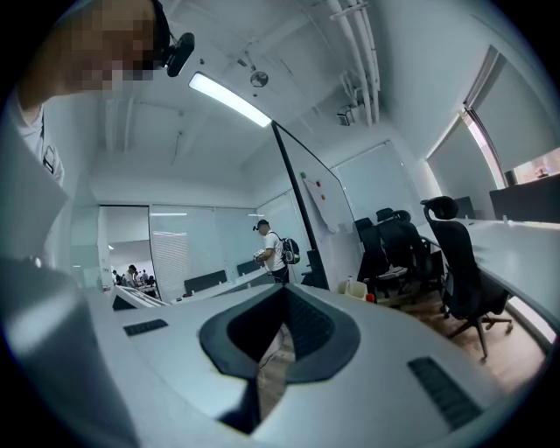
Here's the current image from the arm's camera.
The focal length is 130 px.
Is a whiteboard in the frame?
Yes

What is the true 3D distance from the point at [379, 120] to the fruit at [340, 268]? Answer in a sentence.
I don't see any fruit in this image.

